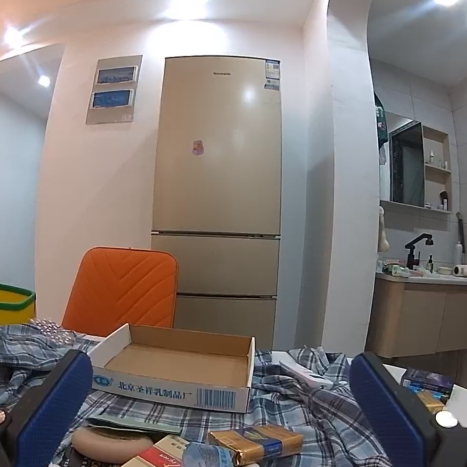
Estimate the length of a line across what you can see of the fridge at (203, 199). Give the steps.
Physical size ≈ 51.8 cm
Opposite edges: (153, 197), (280, 204)
Size in pixels = sqrt((280 - 153)^2 + (204 - 197)^2) = 127 px
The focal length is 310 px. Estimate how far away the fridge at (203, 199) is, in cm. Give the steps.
Distance = focal length * physical size / size in pixels = 310 * 51.8 / 127 = 126.4 cm
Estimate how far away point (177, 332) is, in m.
0.55
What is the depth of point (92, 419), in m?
0.26
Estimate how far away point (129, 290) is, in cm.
81.0
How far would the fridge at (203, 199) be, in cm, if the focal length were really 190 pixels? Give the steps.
Distance = focal length * physical size / size in pixels = 190 * 51.8 / 127 = 77.5 cm
